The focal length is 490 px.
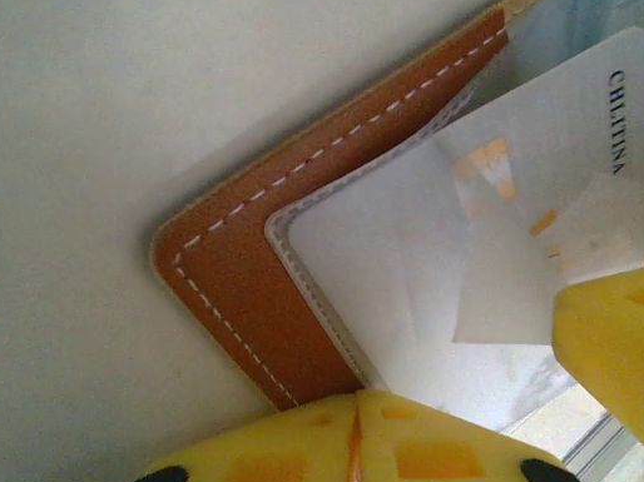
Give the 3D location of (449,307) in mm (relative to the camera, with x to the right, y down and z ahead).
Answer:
(24, 12, 91)

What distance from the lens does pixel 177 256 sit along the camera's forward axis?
0.061 metres

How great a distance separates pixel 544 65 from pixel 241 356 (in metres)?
0.071

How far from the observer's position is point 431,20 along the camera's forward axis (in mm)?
68

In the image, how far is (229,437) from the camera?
0.072m

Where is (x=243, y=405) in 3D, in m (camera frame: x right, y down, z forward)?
(-0.012, 0.026, 0.080)

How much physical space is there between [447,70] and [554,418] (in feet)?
0.478

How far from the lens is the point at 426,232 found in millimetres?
80

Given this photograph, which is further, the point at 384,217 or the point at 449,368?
the point at 449,368

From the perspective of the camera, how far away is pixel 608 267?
0.096 metres

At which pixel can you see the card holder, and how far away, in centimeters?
(244, 292), 6.9 centimeters

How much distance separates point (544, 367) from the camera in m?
0.123

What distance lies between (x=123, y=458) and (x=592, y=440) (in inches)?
8.25

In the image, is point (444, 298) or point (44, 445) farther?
point (444, 298)

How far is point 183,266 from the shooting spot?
63 mm

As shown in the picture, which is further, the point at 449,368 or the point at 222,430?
the point at 449,368

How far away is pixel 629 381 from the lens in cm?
6.4

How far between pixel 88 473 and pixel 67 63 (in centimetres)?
5.4
